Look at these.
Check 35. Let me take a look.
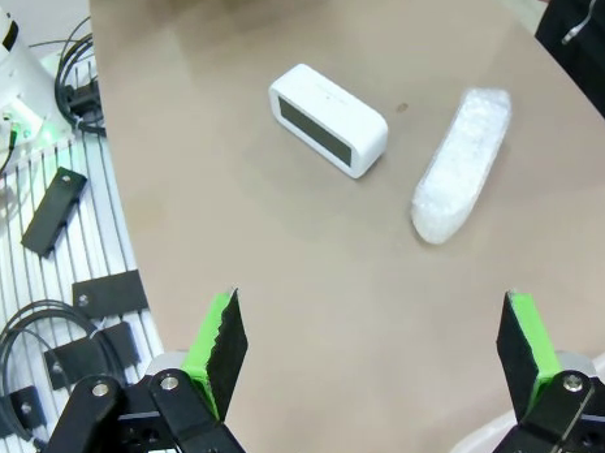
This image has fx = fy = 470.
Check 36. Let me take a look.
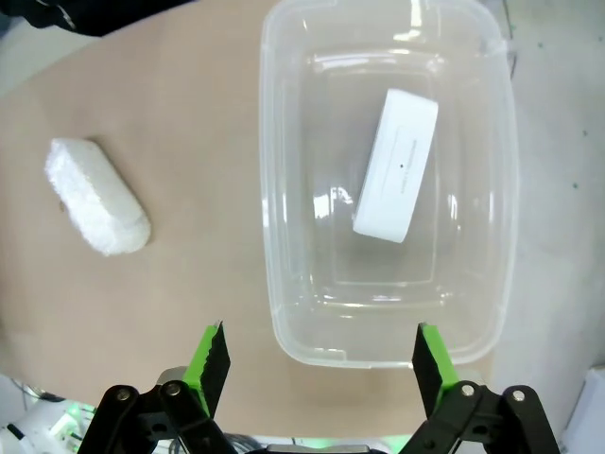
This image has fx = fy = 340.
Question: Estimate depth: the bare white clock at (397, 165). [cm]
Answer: 28.5 cm

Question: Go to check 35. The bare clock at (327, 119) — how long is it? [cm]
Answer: 14.0 cm

